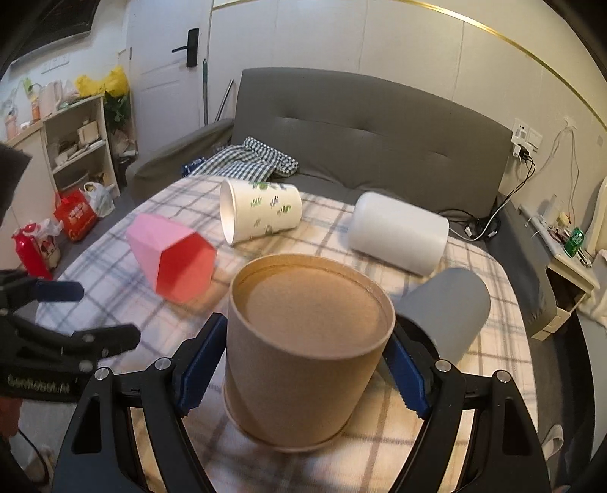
Which of the leaf-print cup near [253, 209] or the brown paper cup near [310, 324] sits with a smaller gap to the image's upper border? Answer: The leaf-print cup
If they were exactly equal in size, which would fill less of the frame: the leaf-print cup near [253, 209] or the brown paper cup near [310, 324]? Answer: The leaf-print cup
